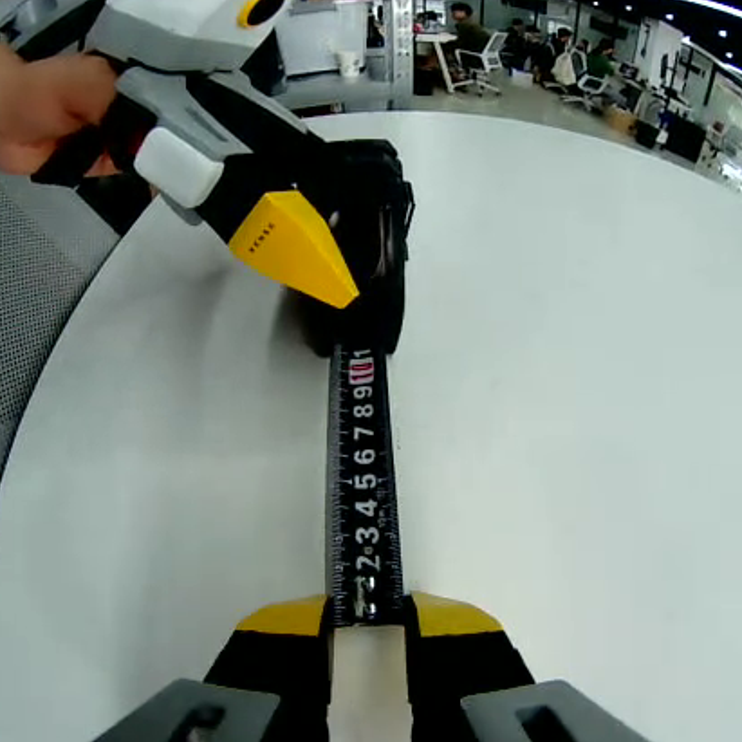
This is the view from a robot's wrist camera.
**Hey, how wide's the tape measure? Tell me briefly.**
Something like 0.022 meters.

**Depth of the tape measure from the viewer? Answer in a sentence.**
That's 0.115 meters.

